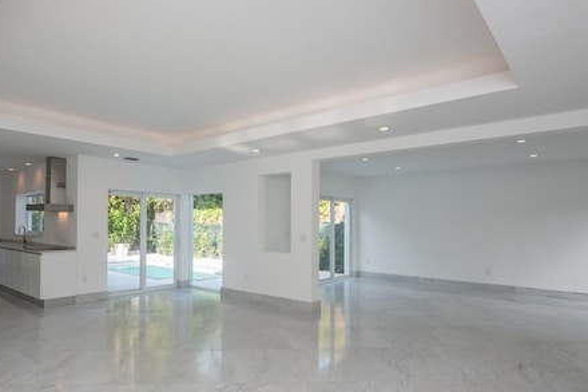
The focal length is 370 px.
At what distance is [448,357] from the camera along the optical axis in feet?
13.5

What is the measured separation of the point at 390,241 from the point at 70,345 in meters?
7.75

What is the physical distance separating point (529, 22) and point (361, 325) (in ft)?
13.3

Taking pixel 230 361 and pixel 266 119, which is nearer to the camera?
pixel 230 361

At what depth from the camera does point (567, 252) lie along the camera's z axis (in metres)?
7.77

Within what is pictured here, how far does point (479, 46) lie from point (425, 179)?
6.24 metres

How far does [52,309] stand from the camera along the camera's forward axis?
5492mm

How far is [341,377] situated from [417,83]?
3.08m

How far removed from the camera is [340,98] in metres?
4.59

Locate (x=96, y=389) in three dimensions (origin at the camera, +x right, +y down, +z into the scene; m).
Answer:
(-1.67, 1.64, 2.85)

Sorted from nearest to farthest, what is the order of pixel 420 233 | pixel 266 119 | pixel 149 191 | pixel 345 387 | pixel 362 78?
pixel 345 387, pixel 362 78, pixel 266 119, pixel 149 191, pixel 420 233

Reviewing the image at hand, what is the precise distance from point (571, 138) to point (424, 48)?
3655mm

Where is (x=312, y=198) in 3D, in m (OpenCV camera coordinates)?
(0.26, 0.06, 6.15)

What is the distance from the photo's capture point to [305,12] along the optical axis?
2.78 meters

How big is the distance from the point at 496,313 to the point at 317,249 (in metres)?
3.04

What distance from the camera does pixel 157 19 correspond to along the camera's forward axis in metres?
2.71

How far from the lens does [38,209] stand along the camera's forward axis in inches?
245

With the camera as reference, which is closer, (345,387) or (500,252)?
(345,387)

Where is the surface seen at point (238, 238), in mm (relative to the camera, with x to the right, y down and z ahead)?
(-1101, 835, 7000)

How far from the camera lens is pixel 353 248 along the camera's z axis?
1010cm

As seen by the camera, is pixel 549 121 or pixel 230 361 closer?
pixel 230 361

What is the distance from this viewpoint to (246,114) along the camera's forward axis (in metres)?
5.14

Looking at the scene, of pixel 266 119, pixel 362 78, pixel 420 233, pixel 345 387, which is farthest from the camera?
pixel 420 233
